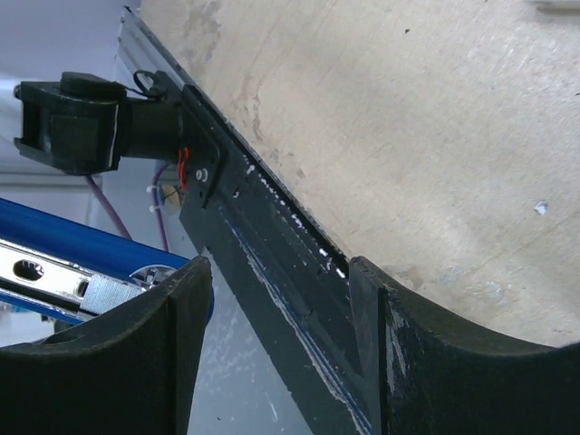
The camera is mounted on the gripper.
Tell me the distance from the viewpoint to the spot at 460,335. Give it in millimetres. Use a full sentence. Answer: The spot at 460,335 lies at roughly 75 millimetres from the camera.
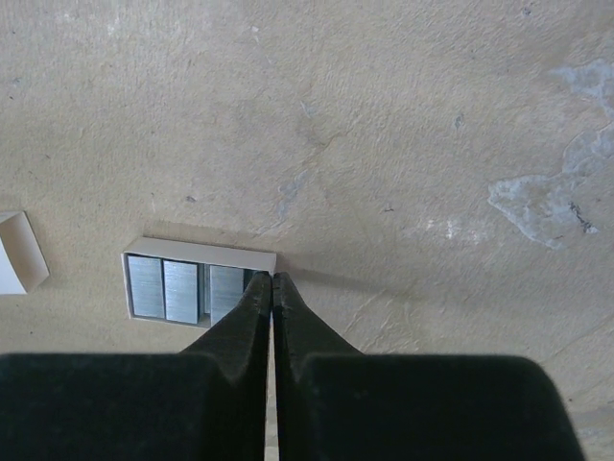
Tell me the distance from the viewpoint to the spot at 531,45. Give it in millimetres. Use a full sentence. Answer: The spot at 531,45 lies at roughly 120 millimetres from the camera.
